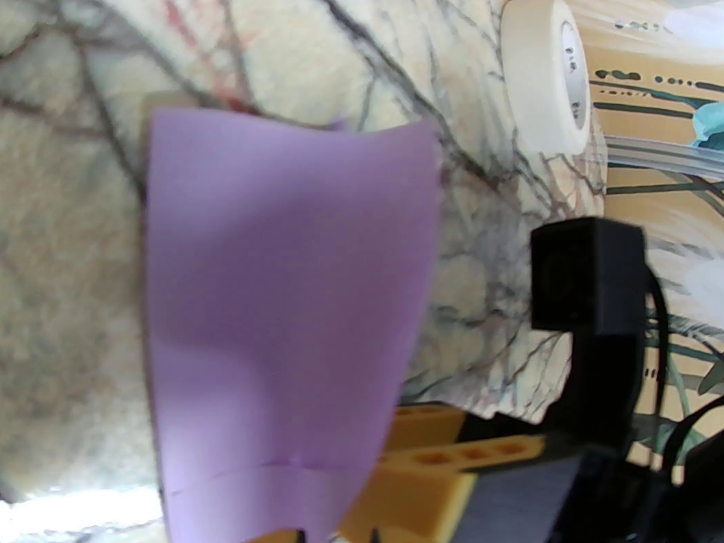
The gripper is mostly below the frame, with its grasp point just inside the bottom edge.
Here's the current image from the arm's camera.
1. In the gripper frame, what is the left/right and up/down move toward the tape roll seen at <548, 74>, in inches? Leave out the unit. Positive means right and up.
[+5.5, +4.4]
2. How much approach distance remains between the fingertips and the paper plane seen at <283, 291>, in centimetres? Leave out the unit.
6.0
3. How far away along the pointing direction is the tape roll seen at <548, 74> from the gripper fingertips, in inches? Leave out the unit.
7.7
